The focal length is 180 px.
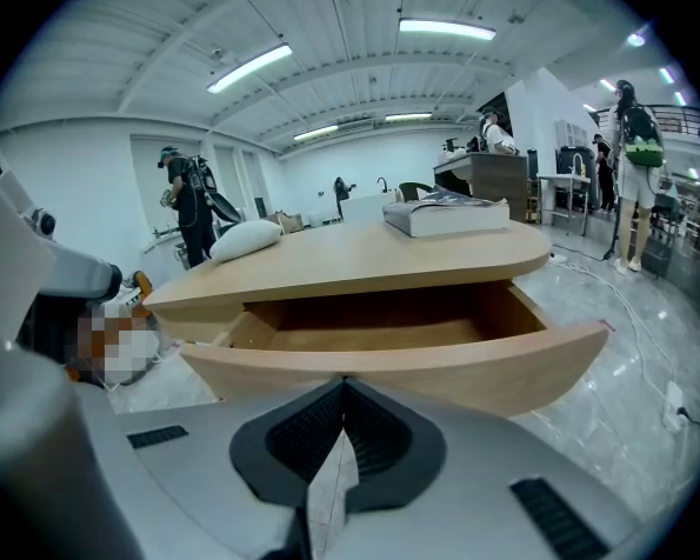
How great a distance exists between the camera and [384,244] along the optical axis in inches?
9.56

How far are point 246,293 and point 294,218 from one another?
502.6 centimetres

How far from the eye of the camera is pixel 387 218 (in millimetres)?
416

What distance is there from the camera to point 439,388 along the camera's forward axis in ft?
0.291

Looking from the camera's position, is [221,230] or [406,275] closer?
[406,275]

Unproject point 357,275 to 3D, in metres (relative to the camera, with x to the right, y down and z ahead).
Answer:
(0.006, -0.004, 0.157)

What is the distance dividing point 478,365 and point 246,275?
27.8 centimetres

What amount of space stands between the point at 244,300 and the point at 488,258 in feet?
0.839

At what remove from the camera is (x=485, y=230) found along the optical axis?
23.6 centimetres

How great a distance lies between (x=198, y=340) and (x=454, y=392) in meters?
0.452

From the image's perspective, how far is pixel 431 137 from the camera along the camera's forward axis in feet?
13.402

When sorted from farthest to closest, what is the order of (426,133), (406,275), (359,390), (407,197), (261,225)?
(426,133) → (407,197) → (261,225) → (406,275) → (359,390)

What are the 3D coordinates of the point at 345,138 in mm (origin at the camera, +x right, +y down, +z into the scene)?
(-111, -4084, 4390)

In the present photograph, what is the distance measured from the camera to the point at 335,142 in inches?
176.71

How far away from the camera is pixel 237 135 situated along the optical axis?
9.880 feet

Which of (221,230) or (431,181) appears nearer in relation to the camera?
(221,230)

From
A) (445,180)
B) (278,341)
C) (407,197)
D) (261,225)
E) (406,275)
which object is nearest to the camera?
(406,275)

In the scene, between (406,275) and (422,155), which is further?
(422,155)

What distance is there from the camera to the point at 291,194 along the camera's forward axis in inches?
206.85

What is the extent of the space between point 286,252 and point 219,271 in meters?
0.162

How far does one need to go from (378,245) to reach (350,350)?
0.469 feet

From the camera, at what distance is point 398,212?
302mm

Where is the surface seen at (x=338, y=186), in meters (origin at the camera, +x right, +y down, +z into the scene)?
(-0.296, -2.444, 4.360)
